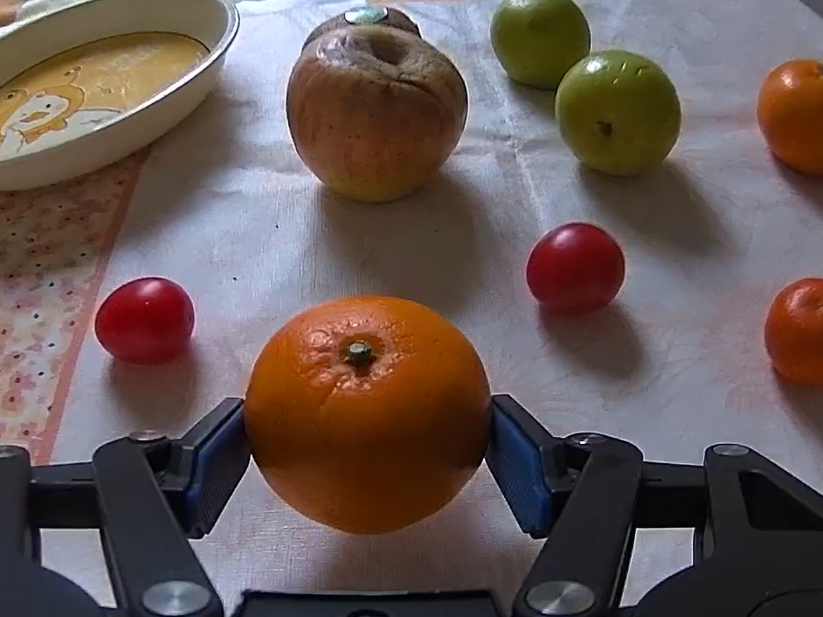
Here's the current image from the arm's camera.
Making a collage where they overlap and the real depth order is kept, which of the large orange near (x=370, y=412) or the wrinkled apple goes behind?
=> the wrinkled apple
Does the wrinkled apple miss out on being the less distant of it and the large orange near (x=370, y=412) from the lens?
=> yes
To tow the oval dish near (x=77, y=93) toward the nearer side edge of the picture, do you pull it right?
=> no
